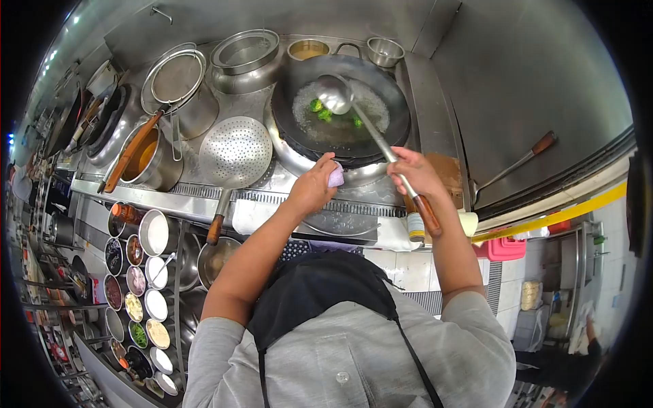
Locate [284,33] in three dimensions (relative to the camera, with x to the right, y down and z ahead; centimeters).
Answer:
(-22.6, -92.2, 82.7)

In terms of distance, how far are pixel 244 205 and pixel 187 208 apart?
0.713 ft

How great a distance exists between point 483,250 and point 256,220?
115.4 cm

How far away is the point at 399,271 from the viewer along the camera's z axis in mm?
1374

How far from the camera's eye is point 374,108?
67.1cm

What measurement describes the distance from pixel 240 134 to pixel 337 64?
0.441 meters

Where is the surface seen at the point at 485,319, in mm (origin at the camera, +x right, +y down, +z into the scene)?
(235, 169, 204)

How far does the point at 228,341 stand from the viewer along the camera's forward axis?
0.212 meters

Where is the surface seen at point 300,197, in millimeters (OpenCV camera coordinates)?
(-51, -14, 426)

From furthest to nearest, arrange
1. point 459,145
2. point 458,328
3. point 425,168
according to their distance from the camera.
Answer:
point 459,145 > point 425,168 > point 458,328

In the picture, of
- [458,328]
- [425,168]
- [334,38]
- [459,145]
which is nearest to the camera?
[458,328]

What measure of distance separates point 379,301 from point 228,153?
2.214ft

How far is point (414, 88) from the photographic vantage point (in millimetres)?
785

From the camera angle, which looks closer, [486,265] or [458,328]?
[458,328]

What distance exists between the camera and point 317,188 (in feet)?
1.417

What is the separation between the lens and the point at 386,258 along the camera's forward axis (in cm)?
135.5

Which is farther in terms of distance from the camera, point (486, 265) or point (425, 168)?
point (486, 265)

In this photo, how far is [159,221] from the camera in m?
0.543

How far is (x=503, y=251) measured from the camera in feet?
2.803

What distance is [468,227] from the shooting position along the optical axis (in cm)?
57.6

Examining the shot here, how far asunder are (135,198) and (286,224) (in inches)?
28.56

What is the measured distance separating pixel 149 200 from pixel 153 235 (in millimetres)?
156

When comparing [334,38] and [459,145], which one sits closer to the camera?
[459,145]
